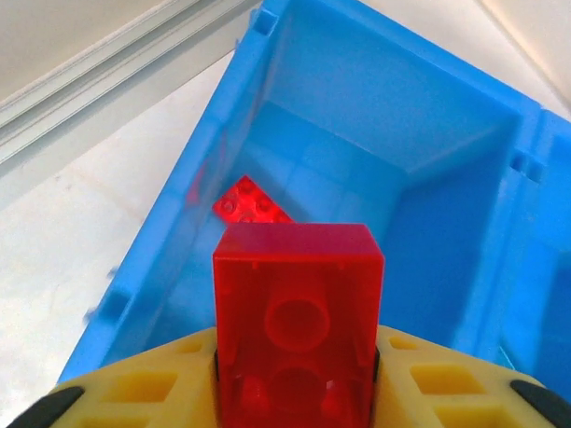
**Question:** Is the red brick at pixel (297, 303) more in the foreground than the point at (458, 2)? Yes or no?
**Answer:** Yes.

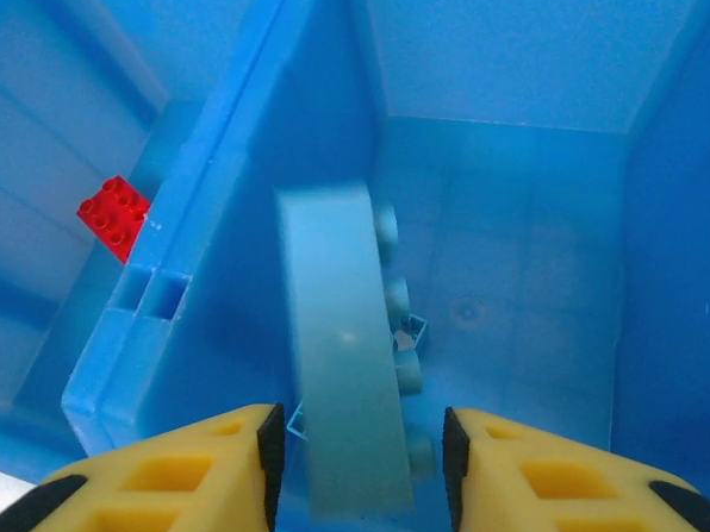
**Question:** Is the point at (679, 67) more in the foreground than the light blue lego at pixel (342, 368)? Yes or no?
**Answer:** No.

